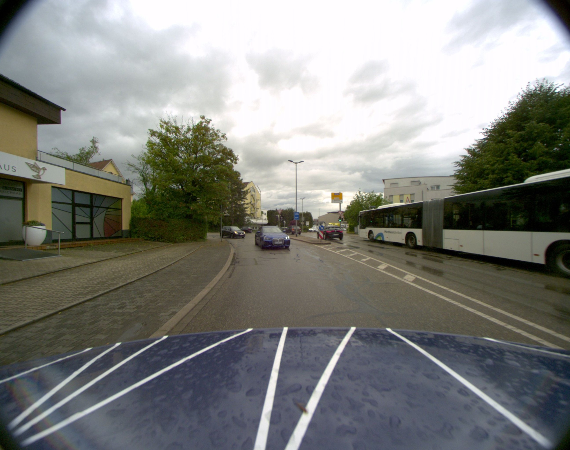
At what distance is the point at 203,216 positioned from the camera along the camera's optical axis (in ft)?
56.8

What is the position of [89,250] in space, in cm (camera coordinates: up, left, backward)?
(-117, 1009, -1025)

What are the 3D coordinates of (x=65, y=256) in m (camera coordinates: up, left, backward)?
(-1.25, 9.41, -8.53)

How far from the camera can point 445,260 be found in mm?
8521

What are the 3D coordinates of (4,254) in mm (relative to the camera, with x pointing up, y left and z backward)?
(-1001, 10403, -7401)

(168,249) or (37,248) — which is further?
(168,249)

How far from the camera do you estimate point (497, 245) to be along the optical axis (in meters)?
6.98

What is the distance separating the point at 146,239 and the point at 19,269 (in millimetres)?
8601

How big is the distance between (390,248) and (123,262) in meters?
14.2

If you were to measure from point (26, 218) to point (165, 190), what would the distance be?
22.9 feet

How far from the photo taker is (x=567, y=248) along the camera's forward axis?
5206 millimetres

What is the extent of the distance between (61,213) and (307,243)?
587 inches

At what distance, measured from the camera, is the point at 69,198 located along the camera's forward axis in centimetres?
1103

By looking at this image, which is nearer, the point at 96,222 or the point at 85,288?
the point at 85,288

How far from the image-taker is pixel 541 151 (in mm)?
9614

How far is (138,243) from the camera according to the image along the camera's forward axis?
1386 cm

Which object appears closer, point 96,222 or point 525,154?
point 525,154

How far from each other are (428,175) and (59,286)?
53.7 metres

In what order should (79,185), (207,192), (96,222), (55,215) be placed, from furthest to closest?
(207,192), (96,222), (79,185), (55,215)

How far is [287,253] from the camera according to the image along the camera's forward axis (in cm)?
1147

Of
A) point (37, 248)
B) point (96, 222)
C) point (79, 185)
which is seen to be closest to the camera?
point (37, 248)

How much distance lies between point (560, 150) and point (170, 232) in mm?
22888

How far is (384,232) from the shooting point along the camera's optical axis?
14.8 meters
